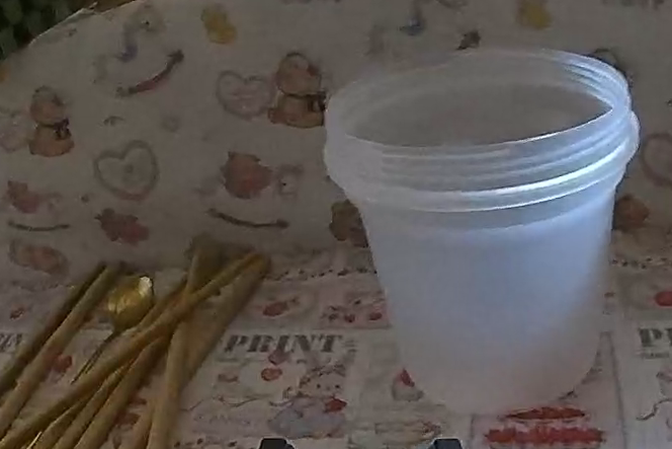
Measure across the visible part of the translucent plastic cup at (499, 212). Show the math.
True span ≈ 13.0 cm
Endpoints: (459, 55), (549, 403)
Apparent span = sqrt((549 - 459)^2 + (403 - 55)^2) = 359 px
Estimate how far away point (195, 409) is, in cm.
24.4
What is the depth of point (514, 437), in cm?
20.3
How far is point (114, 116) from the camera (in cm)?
27.9
